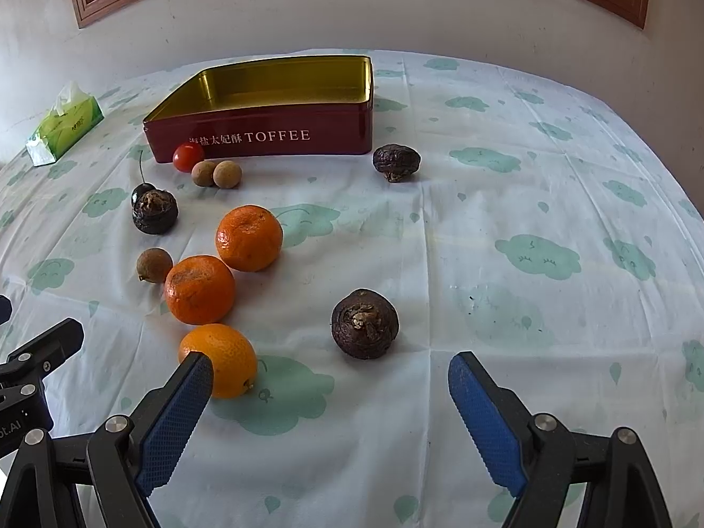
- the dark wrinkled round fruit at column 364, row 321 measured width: 3.4 centimetres
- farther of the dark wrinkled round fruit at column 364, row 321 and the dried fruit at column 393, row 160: the dried fruit
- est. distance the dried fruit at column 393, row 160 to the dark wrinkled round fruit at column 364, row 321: 14.0 centimetres
